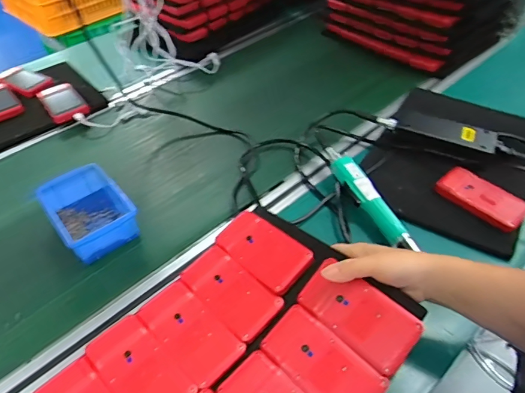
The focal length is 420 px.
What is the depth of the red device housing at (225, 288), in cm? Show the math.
Edges: (194, 260), (266, 324)
Actual size ~ 10.9 cm
Apparent size = sqrt((266 - 194)**2 + (324 - 260)**2) = 96 px
Depth = focal length * actual size / apparent size = 420 * 10.9 / 96 = 47.7 cm
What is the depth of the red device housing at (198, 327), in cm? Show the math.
Edges: (160, 292), (226, 371)
Actual size ~ 11.0 cm
Apparent size = sqrt((226 - 160)**2 + (371 - 292)**2) = 103 px
Depth = focal length * actual size / apparent size = 420 * 11.0 / 103 = 44.9 cm
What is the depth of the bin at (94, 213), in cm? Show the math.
Edges: (67, 172), (112, 251)
Actual size ~ 13.6 cm
Apparent size = sqrt((112 - 67)**2 + (251 - 172)**2) = 91 px
Depth = focal length * actual size / apparent size = 420 * 13.6 / 91 = 62.8 cm
